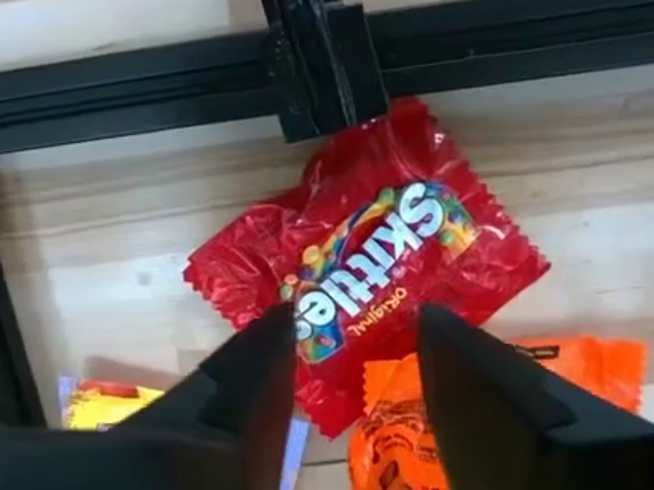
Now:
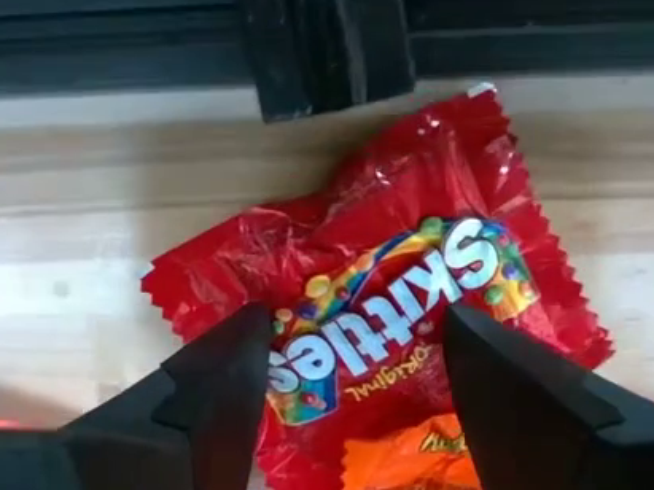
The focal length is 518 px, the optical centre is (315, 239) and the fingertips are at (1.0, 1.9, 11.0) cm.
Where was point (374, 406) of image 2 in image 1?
[372, 337]
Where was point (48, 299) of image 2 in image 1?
[132, 288]
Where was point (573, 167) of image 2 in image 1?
[520, 151]
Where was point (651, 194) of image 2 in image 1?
[583, 165]
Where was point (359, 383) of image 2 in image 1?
[356, 321]
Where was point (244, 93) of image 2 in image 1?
[263, 121]
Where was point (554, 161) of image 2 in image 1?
[504, 147]
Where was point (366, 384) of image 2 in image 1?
[362, 321]
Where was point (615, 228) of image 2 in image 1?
[557, 193]
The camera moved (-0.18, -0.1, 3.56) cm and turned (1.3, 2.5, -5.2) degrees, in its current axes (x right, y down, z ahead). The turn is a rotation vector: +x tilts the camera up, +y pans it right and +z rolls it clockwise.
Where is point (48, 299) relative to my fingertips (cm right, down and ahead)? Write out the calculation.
Same point in image 1: (132, 288)
Lens distortion: small
With the camera's turn undone = (132, 288) rotated by (-1.3, -2.5, 5.2) degrees = (101, 283)
Disparity in x = 101 - 48 = 53 px
Pixels from centre = 101 - 315 = -214 px
Depth = (focal length · move right - pixels from centre · move ahead) / disparity = (518 · (-0.18) - (-214) · 3.56) / 53 = (-93.24 - (-761.84)) / 53 = 668.6 / 53 = 12.6 cm
Right of the camera = (x - centre x) · depth / focal length = (48 - 315) · 12.6 / 518 = -6.5 cm
Down from the camera = (y - centre y) · depth / focal length = (299 - 239) · 12.6 / 518 = 1.5 cm
From the fingertips = (right, down, depth) - fingertips = (-6.5, 1.5, 12.6) - (1.0, 1.9, 11.0) = (-7.5, -0.4, 1.6) cm
If I closed now, would that point be between the fingertips? no
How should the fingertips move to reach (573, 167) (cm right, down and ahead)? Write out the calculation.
Same point in image 1: (520, 151)
Lens distortion: small
With the camera's turn undone = (520, 151) rotated by (-1.3, -2.5, 5.2) degrees = (500, 182)
Disparity in x = 500 - 573 = -73 px
Pixels from centre = 500 - 315 = 185 px
Depth = (focal length · move right - pixels from centre · move ahead) / disparity = (518 · (-0.18) - 185 · 3.56) / (-73) = (-93.24 - 658.6) / (-73) = -751.84 / (-73) = 10.3 cm
Right of the camera = (x - centre x) · depth / focal length = (573 - 315) · 10.3 / 518 = 5.1 cm
Down from the camera = (y - centre y) · depth / focal length = (167 - 239) · 10.3 / 518 = -1.4 cm
From the fingertips = (right, down, depth) - fingertips = (5.1, -1.4, 10.3) - (1.0, 1.9, 11.0) = (4.1, -3.3, -0.7) cm
If I closed now, would that point be between the fingertips? no
